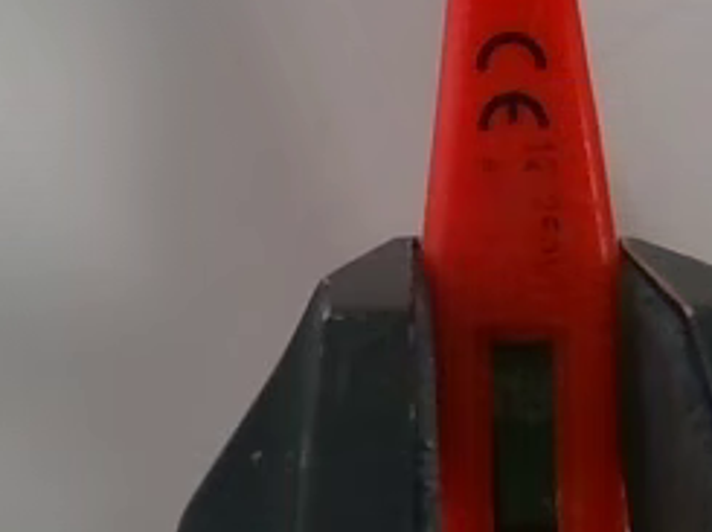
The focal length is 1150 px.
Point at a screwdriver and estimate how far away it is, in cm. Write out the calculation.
Location: (518, 248)
Edges: (430, 204), (610, 200)
Apparent size = sqrt((610 - 430)^2 + (204 - 200)^2) = 180 px
Actual size ≈ 1.4 cm
Distance from the camera = focal length * actual size / apparent size = 1150 * 1.4 / 180 = 8.9 cm
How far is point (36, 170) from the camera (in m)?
0.128
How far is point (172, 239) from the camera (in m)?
0.126
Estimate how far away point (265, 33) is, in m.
0.130
